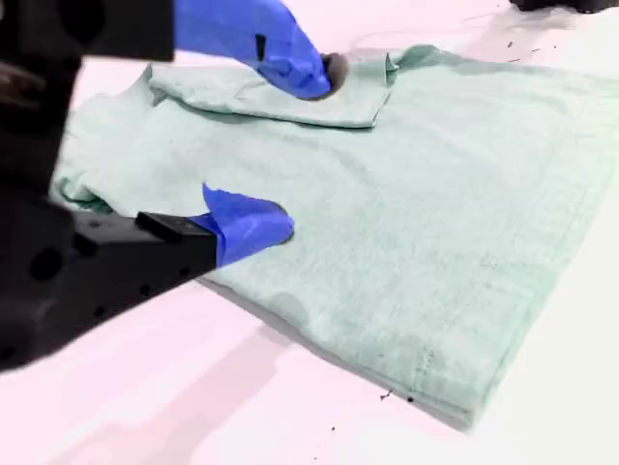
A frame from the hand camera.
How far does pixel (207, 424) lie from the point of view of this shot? 19.1 centimetres.
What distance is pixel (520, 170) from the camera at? 26.2 centimetres.
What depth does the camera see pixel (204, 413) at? 19.6 centimetres.
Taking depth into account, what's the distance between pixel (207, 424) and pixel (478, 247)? 18.0 centimetres.
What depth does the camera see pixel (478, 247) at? 22.8 centimetres.
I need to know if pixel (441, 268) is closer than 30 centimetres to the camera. Yep.
